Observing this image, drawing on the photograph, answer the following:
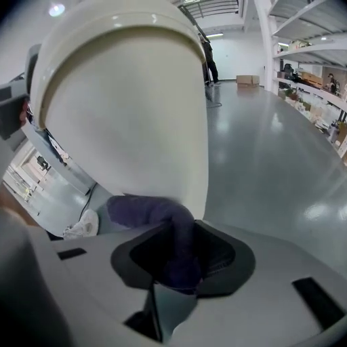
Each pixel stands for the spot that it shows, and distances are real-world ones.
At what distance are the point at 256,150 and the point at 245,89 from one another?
7.388 ft

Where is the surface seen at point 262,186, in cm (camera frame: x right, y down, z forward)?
(32.4, 5.1, 29.5)

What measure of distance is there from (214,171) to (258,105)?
115.0cm

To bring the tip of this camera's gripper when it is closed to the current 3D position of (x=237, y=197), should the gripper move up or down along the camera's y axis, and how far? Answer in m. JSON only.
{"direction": "down", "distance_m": 0.035}

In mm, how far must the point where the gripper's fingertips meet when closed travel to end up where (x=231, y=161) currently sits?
419

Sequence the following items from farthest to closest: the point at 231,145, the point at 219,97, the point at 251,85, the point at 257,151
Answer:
1. the point at 251,85
2. the point at 219,97
3. the point at 231,145
4. the point at 257,151

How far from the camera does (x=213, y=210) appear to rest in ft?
1.012

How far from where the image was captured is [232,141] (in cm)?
51.2

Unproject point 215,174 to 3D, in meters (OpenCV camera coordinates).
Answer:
(0.175, 0.005, 0.401)

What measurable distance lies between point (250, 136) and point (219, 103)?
873 mm

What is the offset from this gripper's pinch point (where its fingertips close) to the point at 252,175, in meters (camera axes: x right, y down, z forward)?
(0.311, -0.038, 0.228)

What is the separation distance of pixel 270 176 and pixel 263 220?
189 mm

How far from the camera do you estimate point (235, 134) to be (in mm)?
545

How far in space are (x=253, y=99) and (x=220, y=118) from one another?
0.900 m

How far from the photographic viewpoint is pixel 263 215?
0.779 feet

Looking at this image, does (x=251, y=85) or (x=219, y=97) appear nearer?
(x=219, y=97)

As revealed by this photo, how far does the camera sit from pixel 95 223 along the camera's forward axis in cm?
35.6

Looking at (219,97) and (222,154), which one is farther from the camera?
(219,97)

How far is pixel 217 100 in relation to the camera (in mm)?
1154

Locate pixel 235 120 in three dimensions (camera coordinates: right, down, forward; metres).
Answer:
(0.484, -0.416, 0.666)

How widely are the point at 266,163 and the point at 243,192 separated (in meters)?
0.200

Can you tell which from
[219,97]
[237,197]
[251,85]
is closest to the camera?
[237,197]

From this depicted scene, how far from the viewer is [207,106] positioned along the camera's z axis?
3.449ft

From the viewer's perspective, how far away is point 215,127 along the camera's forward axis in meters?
0.670

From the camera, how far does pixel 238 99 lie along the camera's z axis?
3.420 feet

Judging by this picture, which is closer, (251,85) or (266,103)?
(266,103)
